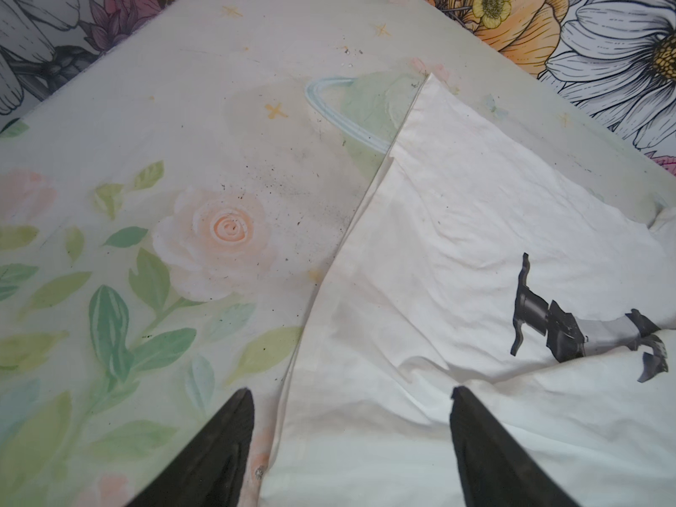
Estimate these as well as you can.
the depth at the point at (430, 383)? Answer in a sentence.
The distance from the camera to the point at (430, 383) is 25.6 cm.

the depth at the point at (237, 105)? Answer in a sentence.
The distance from the camera to the point at (237, 105) is 29.4 cm.

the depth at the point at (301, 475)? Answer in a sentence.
The distance from the camera to the point at (301, 475) is 21.4 cm.

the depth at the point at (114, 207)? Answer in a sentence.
The distance from the camera to the point at (114, 207) is 23.8 cm.

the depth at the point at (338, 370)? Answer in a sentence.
The distance from the camera to the point at (338, 370) is 24.1 cm.

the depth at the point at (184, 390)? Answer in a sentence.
The distance from the camera to the point at (184, 390) is 21.3 cm.

